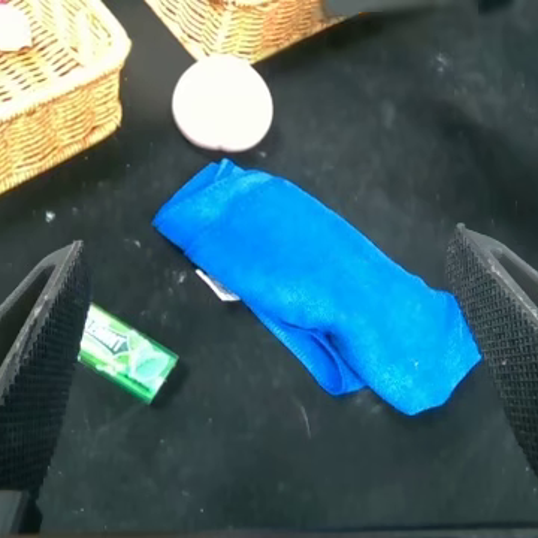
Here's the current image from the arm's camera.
- in the image, relative to the blue towel at (374,329), is the green pack left or right?
- left
- Is the blue towel at (374,329) less than 10 centimeters in width? Answer yes or no.
- yes
